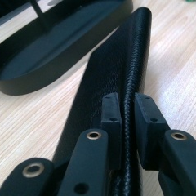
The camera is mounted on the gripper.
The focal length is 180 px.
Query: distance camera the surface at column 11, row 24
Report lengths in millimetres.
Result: 473 millimetres
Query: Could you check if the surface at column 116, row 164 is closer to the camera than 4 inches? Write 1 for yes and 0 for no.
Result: 1
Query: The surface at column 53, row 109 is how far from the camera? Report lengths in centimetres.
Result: 21.8 centimetres
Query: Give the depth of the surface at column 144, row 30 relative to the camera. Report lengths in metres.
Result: 0.173 metres
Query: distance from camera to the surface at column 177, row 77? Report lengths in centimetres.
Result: 18.7 centimetres
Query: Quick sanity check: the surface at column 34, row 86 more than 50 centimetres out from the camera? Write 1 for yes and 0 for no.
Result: 0
